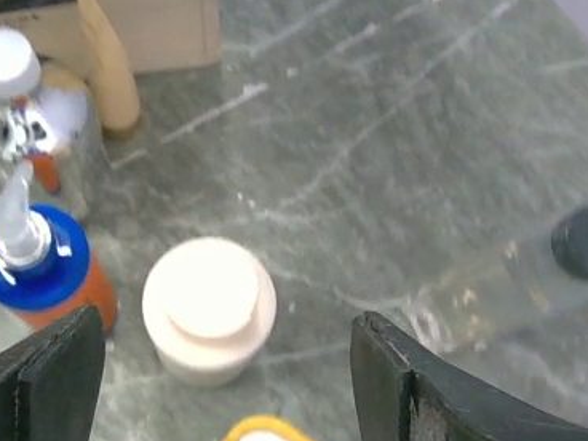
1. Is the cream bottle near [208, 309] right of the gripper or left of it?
Left.
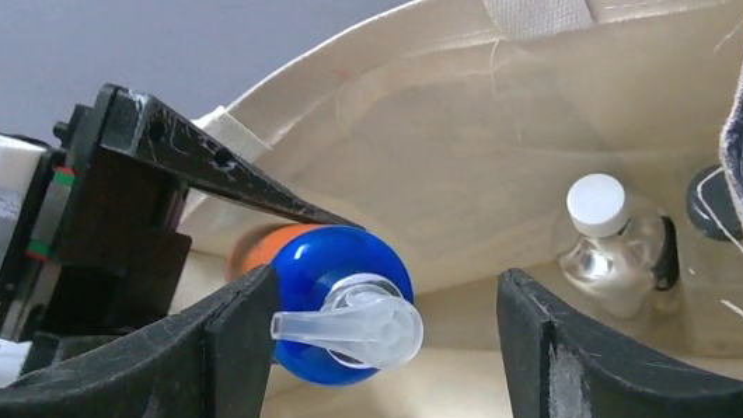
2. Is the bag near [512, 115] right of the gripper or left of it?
Right.
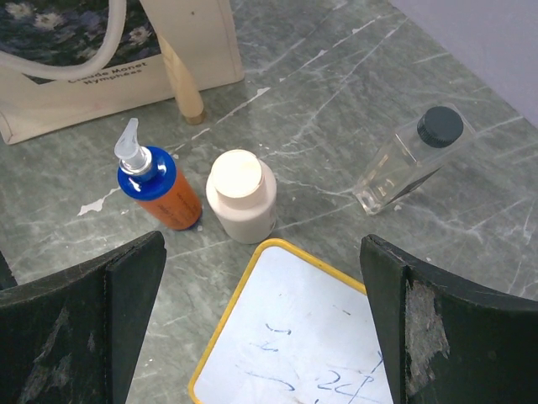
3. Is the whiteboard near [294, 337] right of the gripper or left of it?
Right.
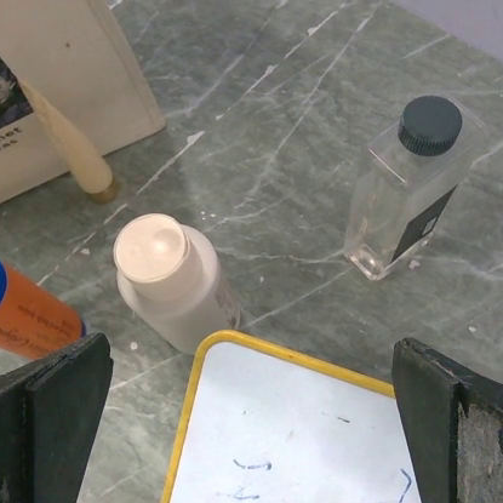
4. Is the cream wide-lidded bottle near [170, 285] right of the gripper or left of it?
Left.
